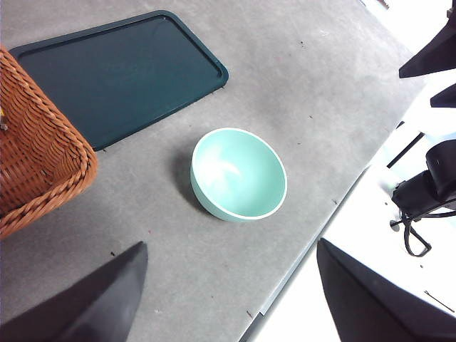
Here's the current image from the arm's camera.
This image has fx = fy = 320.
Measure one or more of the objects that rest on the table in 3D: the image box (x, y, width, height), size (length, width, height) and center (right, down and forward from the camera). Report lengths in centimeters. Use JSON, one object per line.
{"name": "mint green bowl", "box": [190, 128, 97, 94], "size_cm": [12.4, 11.6, 5.3], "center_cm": [0.7, 1.2, 40.3]}

